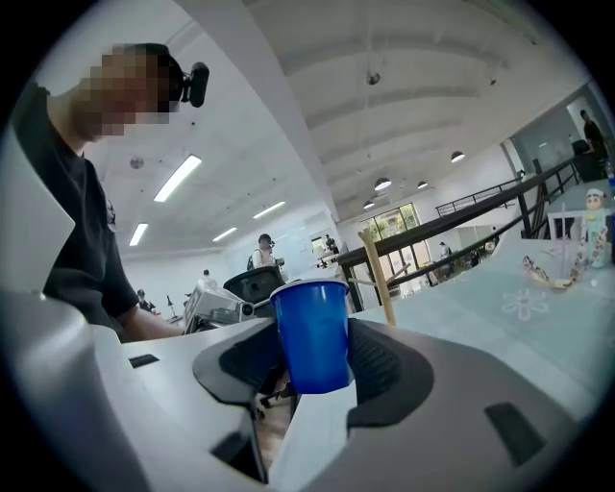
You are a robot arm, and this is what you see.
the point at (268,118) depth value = 2.21 m.
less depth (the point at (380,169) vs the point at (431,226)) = The point at (431,226).
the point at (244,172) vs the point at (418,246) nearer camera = The point at (244,172).
